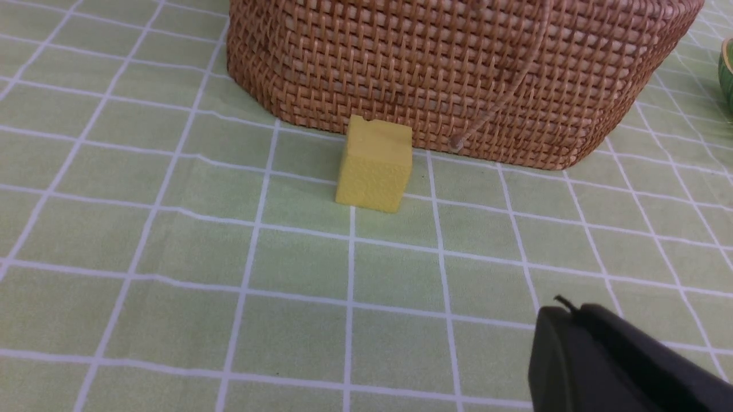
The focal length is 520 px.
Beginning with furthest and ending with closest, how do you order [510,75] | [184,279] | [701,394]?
1. [510,75]
2. [184,279]
3. [701,394]

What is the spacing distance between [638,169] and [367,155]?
246mm

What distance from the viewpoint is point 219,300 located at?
0.721 feet

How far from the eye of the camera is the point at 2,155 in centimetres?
24.3

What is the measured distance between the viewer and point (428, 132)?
30.8cm

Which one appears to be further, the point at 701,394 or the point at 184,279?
the point at 184,279

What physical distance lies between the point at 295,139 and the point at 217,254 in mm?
97

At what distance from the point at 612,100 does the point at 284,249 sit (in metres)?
0.200

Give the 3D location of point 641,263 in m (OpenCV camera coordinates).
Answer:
(0.163, 0.031, 0.314)

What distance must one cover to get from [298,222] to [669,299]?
215 millimetres

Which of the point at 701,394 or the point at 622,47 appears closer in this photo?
the point at 701,394

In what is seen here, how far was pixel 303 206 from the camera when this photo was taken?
0.891ft

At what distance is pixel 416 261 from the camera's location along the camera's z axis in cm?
26.6

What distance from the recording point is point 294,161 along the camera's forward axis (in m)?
0.293

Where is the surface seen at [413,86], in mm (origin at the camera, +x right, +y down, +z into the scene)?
(23, -70, 285)

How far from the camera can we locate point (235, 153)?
28.7 cm

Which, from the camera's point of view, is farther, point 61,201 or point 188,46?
point 188,46

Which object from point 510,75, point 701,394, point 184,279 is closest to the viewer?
point 701,394

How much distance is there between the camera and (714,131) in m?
0.465

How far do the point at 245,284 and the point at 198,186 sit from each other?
64 millimetres

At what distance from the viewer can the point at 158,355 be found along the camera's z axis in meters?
0.197

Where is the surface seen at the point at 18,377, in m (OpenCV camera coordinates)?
(-0.121, 0.057, 0.178)

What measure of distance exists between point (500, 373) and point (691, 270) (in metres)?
0.171
